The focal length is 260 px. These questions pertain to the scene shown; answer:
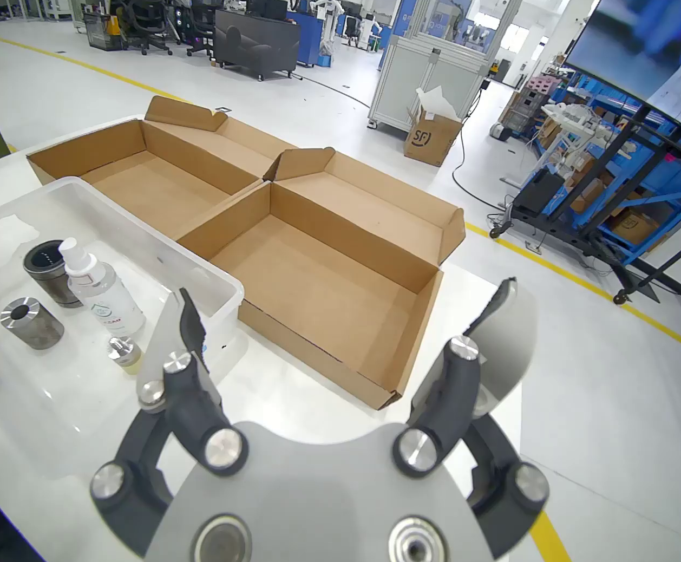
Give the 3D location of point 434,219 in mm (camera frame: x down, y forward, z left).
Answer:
(-134, 559, -202)

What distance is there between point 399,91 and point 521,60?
3.502 meters

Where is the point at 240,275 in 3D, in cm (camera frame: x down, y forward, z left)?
(-0.9, 38.3, 15.2)

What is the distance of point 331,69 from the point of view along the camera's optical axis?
392.6 centimetres

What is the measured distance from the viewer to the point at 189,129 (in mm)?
554

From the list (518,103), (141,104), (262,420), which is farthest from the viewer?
(518,103)

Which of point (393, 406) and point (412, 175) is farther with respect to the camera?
point (412, 175)

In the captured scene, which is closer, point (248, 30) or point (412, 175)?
point (412, 175)

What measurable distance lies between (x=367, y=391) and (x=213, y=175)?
1.532 feet

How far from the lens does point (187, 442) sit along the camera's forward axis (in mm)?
64

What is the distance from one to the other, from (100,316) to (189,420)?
0.890ft

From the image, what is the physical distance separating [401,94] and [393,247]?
8.110ft

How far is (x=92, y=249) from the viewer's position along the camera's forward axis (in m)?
0.350

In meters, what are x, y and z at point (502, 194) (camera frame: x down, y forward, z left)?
(-0.759, 2.210, -1.406)

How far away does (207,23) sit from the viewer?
2.843m

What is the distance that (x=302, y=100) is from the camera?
263.1 cm

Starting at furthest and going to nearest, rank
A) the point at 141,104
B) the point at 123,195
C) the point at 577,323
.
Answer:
the point at 141,104, the point at 577,323, the point at 123,195

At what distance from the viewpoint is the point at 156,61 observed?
2546 mm

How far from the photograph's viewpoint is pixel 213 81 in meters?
2.462

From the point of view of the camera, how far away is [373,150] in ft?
7.196

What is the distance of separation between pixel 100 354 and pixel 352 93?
3.892 m

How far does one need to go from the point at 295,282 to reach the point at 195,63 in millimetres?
3857

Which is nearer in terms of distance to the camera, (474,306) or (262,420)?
(262,420)
